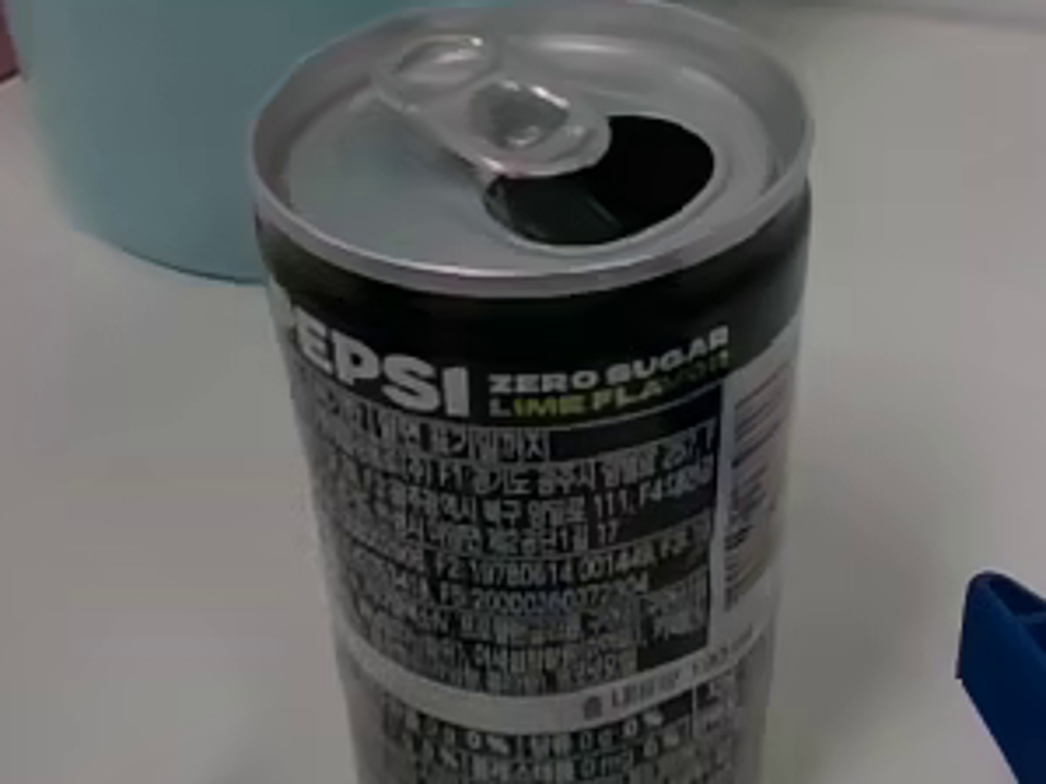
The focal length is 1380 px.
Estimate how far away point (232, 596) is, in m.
0.21
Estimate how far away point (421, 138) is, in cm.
13.1
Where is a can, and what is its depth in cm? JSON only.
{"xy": [543, 337], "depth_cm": 11.1}
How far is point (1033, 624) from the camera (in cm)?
13.0
